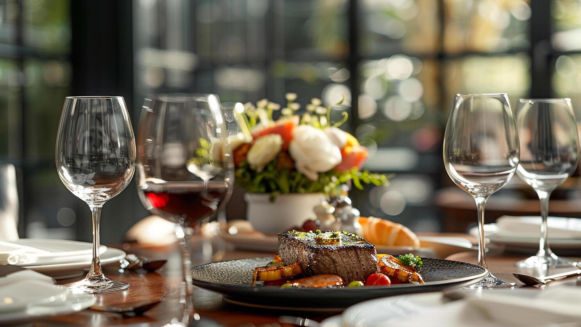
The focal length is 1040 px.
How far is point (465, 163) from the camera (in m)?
1.207
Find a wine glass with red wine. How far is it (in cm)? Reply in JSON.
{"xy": [183, 176], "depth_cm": 93.8}
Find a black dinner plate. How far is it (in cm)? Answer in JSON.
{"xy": [323, 298], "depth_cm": 100.1}
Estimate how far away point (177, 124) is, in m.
0.927
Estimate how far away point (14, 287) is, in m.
0.975
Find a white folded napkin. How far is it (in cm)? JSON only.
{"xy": [523, 315], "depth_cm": 86.7}
